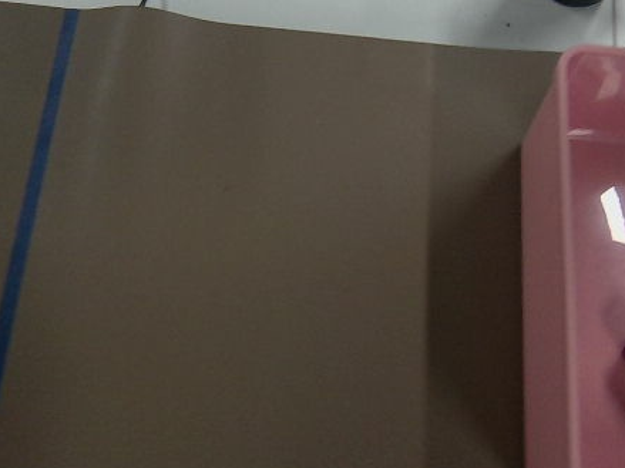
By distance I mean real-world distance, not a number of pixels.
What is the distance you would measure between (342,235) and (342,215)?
0.041ft

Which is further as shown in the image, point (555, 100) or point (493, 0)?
point (493, 0)

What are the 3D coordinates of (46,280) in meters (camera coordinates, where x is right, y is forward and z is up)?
(-0.159, 0.405, -0.028)

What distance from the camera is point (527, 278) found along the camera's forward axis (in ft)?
1.241

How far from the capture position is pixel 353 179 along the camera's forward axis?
41.2cm

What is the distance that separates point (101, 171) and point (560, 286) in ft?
0.916

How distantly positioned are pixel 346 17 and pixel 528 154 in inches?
9.56

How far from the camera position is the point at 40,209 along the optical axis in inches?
16.32

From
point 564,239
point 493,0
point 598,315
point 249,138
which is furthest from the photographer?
point 493,0

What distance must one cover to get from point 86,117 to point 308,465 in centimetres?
25.4

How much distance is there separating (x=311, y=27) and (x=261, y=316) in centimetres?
27.6

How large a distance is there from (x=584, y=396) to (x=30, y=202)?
349 mm

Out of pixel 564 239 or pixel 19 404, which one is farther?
pixel 19 404

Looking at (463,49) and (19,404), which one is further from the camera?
(463,49)

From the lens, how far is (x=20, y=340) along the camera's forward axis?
1.304 ft

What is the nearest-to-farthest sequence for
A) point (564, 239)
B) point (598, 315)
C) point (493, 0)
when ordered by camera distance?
point (564, 239)
point (598, 315)
point (493, 0)

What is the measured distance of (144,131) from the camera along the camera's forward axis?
1.392ft

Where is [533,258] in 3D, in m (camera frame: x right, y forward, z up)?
(0.122, 0.362, -0.013)

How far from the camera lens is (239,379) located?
38.9 cm

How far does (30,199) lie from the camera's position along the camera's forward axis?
41.6 cm

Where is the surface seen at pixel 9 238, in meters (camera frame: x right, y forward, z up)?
(-0.184, 0.411, -0.002)

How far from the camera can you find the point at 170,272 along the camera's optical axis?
0.404 metres

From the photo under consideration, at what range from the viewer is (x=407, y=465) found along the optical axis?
374 millimetres
